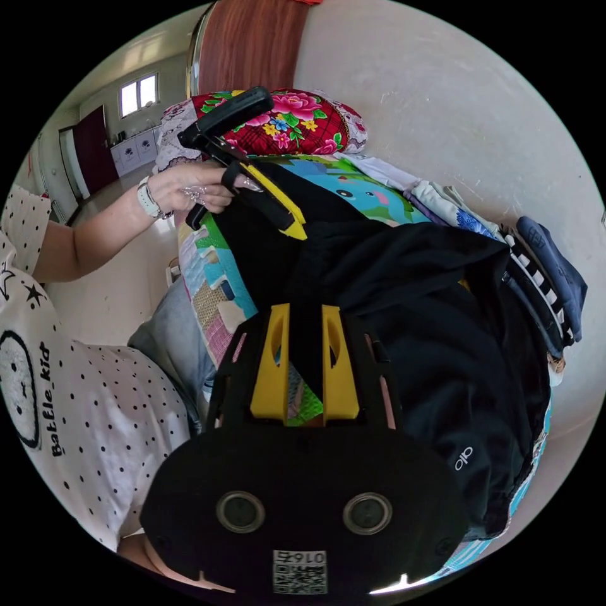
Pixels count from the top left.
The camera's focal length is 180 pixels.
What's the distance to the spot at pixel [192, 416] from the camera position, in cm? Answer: 36.3
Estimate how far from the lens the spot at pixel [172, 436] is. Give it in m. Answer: 0.230
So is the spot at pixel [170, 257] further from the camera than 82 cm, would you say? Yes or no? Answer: Yes
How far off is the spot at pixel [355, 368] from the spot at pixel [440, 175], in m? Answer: 1.252
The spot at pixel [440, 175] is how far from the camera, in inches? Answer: 26.4
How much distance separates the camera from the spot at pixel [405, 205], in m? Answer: 0.587
